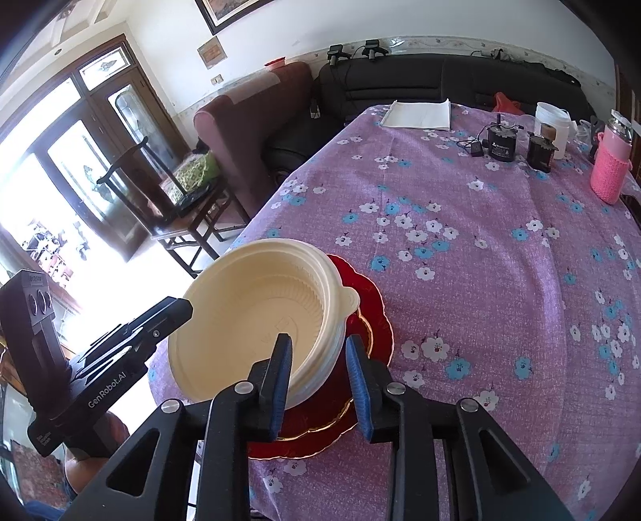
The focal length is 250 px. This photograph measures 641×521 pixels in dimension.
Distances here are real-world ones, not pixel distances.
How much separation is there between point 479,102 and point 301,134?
105.9 cm

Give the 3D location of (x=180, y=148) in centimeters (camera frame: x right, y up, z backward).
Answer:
(-180.9, 172.0, -259.3)

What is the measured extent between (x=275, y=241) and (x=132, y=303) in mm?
2250

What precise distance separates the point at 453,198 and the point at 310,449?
353 millimetres

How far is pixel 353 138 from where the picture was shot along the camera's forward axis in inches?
19.38

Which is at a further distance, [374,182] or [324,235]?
[374,182]

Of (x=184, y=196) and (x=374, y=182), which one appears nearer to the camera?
(x=374, y=182)

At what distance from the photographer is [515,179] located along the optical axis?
11.23 inches

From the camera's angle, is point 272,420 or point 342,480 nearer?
point 272,420

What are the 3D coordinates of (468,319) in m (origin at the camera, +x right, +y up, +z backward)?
(0.152, -0.042, -0.210)

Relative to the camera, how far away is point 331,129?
1.320 metres

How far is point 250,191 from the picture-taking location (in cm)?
138.4

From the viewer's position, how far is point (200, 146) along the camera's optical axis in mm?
2273

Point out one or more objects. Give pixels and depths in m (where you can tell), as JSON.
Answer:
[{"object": "bowls", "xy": [261, 313], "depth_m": 0.208}, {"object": "red plates", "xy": [360, 316]}]

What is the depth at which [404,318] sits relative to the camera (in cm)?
23.4

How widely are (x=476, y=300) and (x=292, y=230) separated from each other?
10.35 inches

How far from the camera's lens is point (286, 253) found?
7.82 inches

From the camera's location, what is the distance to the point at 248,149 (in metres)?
1.243
